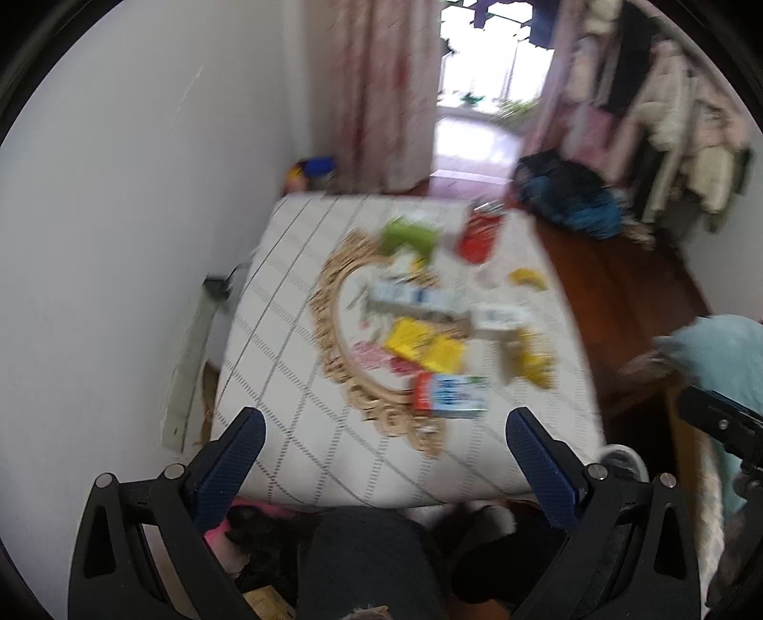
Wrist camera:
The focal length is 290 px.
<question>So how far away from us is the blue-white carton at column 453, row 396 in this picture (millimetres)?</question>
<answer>341 millimetres.</answer>
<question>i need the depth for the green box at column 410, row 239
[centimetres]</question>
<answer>45.1 centimetres.</answer>
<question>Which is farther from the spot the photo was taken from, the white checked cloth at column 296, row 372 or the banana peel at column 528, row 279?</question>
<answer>The banana peel.</answer>
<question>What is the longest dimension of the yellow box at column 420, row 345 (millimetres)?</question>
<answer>112 millimetres.</answer>
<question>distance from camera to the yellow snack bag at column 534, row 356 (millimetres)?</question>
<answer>354 millimetres.</answer>
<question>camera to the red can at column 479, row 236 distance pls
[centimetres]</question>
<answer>44.5 centimetres.</answer>
